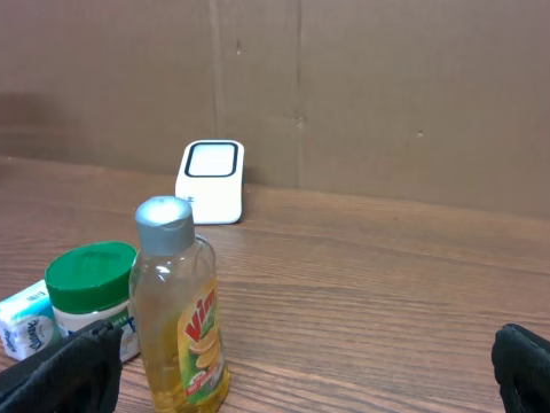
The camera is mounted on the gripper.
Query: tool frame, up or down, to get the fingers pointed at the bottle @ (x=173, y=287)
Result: down
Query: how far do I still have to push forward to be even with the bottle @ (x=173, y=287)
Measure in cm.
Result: 10.3 cm
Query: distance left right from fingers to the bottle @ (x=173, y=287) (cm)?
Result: 8.3 cm to the left
